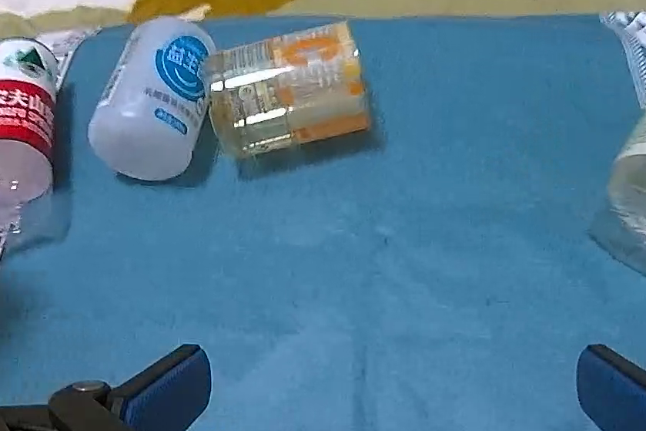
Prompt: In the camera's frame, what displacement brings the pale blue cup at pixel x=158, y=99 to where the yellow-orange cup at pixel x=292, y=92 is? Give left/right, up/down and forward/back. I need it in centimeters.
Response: 6.7 centimetres right, then 0.2 centimetres up, then 0.3 centimetres forward

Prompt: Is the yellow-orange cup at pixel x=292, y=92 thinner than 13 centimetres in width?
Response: yes

